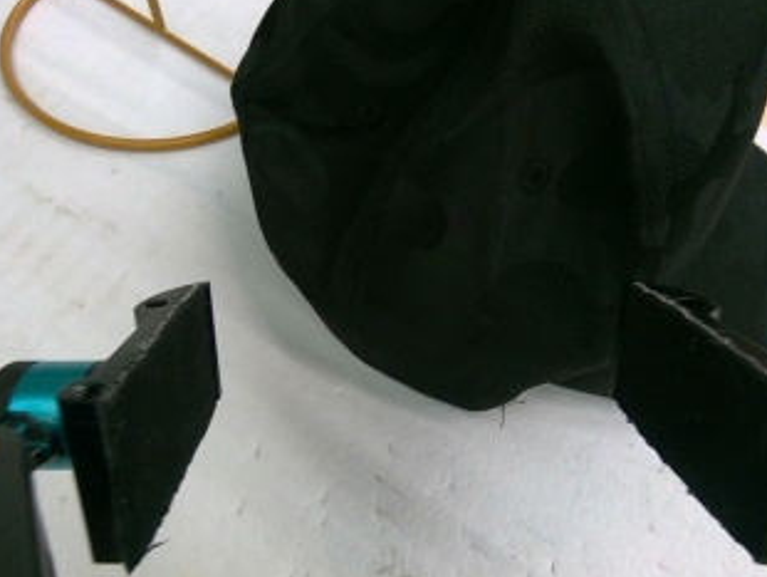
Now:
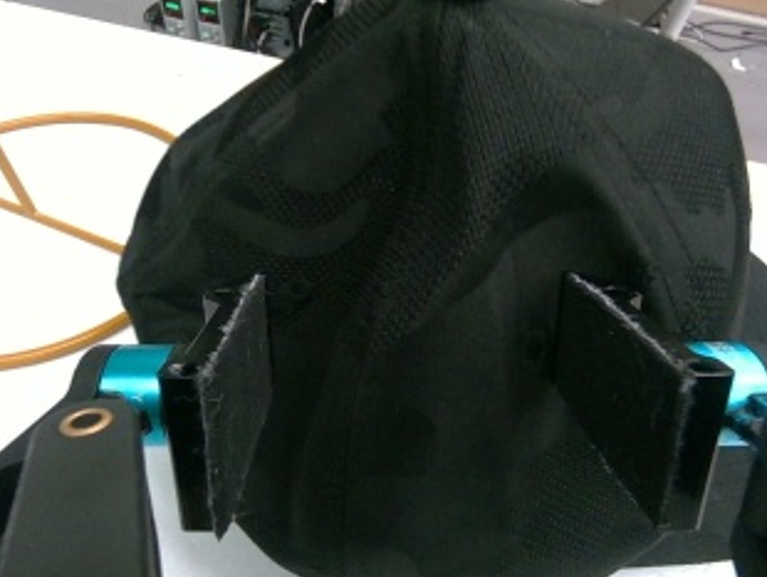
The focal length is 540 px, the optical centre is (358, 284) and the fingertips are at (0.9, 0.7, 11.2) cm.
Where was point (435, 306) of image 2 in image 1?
[465, 124]
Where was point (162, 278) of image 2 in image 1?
[268, 87]
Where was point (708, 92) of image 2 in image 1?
[748, 0]
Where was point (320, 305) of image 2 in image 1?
[384, 128]
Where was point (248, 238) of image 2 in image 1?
[341, 62]
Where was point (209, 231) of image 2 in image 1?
[311, 52]
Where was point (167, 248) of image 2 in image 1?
[275, 63]
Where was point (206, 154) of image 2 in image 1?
out of view
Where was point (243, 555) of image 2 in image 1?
[297, 297]
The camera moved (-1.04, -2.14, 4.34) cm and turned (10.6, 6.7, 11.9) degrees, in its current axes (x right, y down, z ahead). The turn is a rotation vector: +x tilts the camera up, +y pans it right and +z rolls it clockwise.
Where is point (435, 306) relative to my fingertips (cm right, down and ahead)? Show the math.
Match in image 1: (465, 124)
Lens distortion: small
Corrected for the turn = (465, 124) rotated by (-10.6, -6.7, -11.9) degrees = (375, 218)
Shift in y = 218 - 306 = -88 px
Pixels from centre = 218 - 284 = -66 px
Depth = (focal length * move down - pixels from centre * move ahead) / shift = (540 * (-2.14) - (-66) * 4.34) / (-88) = (-1155.6 - (-286.44)) / (-88) = -869.16 / (-88) = 9.9 cm
Right of the camera = (x - centre x) * depth / focal length = (435 - 358) * 9.9 / 540 = 1.4 cm
Down from the camera = (y - centre y) * depth / focal length = (306 - 284) * 9.9 / 540 = 0.4 cm
From the fingertips = (right, down, depth) - fingertips = (1.4, 0.4, 9.9) - (0.9, 0.7, 11.2) = (0.5, -0.3, -1.3) cm
Would closing now pinch that exact spot? yes
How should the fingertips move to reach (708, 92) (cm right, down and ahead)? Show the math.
Match in image 1: (748, 0)
Lens distortion: small
Corrected for the turn = (748, 0) rotated by (-10.6, -6.7, -11.9) degrees = (587, 74)
Shift in x = 587 - 708 = -121 px
Pixels from centre = 587 - 358 = 229 px
Depth = (focal length * move right - pixels from centre * move ahead) / shift = (540 * (-1.04) - 229 * 4.34) / (-121) = (-561.6 - 993.86) / (-121) = -1555.46 / (-121) = 12.9 cm
Right of the camera = (x - centre x) * depth / focal length = (708 - 358) * 12.9 / 540 = 8.4 cm
Down from the camera = (y - centre y) * depth / focal length = (92 - 284) * 12.9 / 540 = -4.6 cm
From the fingertips = (right, down, depth) - fingertips = (8.4, -4.6, 12.9) - (0.9, 0.7, 11.2) = (7.5, -5.3, 1.7) cm
Would closing now pinch that exact spot? no
